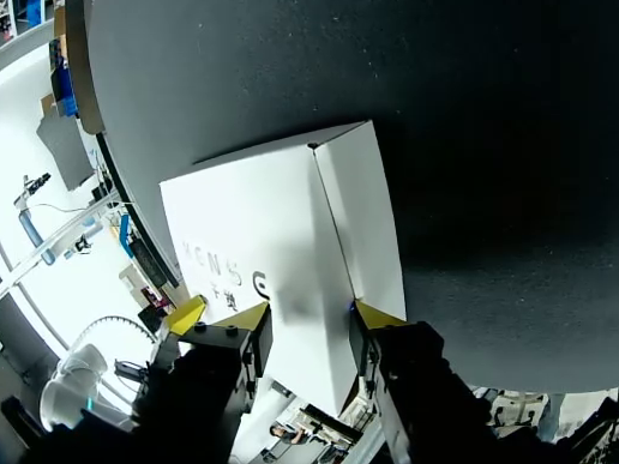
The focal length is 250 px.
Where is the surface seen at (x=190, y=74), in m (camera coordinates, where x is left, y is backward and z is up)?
(0.094, -0.153, 0.120)

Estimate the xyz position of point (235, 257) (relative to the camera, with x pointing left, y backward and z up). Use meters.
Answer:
(0.039, -0.130, -0.014)

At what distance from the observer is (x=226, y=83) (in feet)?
0.444

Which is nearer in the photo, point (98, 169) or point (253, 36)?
point (253, 36)

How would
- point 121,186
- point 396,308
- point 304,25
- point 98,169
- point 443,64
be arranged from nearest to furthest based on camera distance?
point 443,64 → point 304,25 → point 396,308 → point 121,186 → point 98,169

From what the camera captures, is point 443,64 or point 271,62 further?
point 271,62

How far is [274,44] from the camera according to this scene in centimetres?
10.1

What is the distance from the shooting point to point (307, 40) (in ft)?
0.295

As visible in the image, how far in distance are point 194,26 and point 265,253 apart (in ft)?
0.542

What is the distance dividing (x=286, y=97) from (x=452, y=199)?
0.094 m

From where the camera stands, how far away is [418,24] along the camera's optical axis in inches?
2.40

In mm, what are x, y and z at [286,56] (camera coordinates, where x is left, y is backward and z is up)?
(12, -101, 85)

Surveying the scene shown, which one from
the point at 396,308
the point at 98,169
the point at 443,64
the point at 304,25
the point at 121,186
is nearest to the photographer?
the point at 443,64

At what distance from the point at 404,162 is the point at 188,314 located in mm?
190

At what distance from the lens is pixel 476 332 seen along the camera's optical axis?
0.120m

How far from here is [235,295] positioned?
0.476 feet

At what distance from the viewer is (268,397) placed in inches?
161.94

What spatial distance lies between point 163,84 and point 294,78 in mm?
169

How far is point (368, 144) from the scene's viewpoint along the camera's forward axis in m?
0.096

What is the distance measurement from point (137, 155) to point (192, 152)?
25.1cm

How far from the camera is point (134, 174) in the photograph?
43.7 cm

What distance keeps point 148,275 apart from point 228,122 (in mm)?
1428
